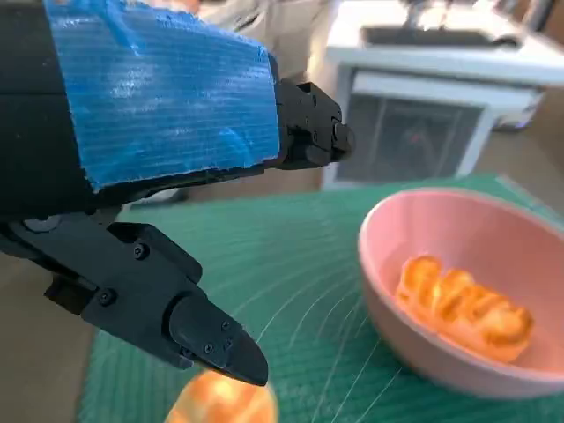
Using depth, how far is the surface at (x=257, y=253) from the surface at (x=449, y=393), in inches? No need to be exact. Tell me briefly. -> About 9 inches apart.
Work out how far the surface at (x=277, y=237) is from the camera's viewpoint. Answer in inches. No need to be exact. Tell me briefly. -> Maybe 16 inches.
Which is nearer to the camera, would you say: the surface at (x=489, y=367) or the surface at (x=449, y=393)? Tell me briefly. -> Should be the surface at (x=489, y=367).
